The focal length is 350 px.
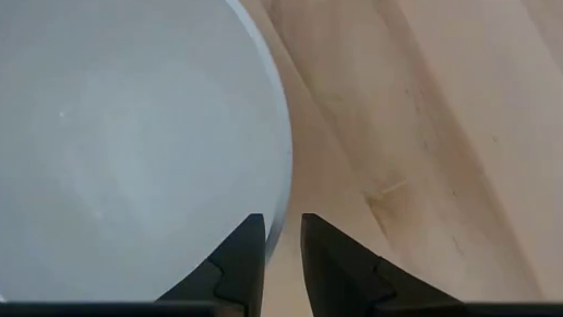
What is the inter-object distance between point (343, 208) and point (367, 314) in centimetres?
11.0

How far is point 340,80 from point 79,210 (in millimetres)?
145

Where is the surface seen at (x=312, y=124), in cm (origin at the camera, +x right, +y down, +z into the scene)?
(1.4, -1.6, 17.2)

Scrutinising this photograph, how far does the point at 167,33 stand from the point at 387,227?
0.13m

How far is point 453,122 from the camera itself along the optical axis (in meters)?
0.16

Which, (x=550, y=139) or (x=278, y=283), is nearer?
(x=550, y=139)

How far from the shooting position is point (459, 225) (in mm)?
160

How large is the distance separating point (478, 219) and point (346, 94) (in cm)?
7.9

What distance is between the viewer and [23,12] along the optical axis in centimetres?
13.2

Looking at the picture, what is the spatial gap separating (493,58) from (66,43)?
0.598 ft

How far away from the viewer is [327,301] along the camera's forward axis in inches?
3.16

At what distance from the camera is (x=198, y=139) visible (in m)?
0.18

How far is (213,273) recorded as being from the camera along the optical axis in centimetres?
6.7

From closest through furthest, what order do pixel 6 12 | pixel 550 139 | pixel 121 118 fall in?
pixel 6 12
pixel 550 139
pixel 121 118

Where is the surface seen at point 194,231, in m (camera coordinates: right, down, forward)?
(-0.043, 0.036, 0.173)

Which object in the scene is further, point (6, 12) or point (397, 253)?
point (397, 253)

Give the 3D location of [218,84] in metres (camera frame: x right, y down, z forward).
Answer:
(-0.030, -0.034, 0.165)

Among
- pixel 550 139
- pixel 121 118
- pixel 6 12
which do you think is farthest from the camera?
pixel 121 118

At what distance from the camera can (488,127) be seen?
0.511ft

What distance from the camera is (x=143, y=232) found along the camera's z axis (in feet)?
0.58

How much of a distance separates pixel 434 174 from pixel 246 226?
0.10 m

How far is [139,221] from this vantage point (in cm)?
17.9

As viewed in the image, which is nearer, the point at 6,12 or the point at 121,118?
the point at 6,12
